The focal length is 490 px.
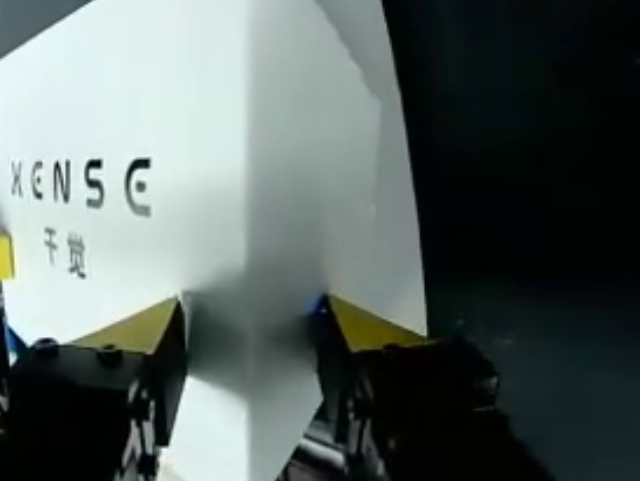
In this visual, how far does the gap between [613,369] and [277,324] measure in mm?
102

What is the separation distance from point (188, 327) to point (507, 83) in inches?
3.94

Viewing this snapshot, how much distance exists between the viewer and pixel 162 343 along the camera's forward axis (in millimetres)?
92

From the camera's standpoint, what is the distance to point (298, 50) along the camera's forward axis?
99 mm

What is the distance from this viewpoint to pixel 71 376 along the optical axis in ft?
0.239

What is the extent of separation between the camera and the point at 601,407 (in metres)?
0.133

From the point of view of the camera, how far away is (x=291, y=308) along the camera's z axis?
109mm

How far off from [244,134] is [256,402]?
0.059 m

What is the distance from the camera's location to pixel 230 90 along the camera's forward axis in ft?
0.317

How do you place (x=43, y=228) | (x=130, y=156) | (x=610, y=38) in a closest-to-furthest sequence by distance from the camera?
(x=610, y=38)
(x=130, y=156)
(x=43, y=228)

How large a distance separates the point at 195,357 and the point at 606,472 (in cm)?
14.4

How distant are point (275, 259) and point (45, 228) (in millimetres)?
113

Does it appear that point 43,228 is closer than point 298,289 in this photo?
No

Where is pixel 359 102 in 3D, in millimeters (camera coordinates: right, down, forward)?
(10, -32, 112)

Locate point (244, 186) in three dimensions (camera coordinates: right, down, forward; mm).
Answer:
(-15, -11, 99)

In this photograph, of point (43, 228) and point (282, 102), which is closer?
point (282, 102)

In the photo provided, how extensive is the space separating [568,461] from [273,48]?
163 millimetres

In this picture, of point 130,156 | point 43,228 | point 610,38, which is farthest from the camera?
point 43,228

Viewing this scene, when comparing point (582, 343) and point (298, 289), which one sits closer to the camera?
point (298, 289)

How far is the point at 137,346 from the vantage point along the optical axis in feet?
0.288

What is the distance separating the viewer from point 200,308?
0.111 metres

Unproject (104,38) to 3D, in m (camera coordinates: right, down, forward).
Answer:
(-0.063, -0.057, 0.125)

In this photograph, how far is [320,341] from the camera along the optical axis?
11.0cm
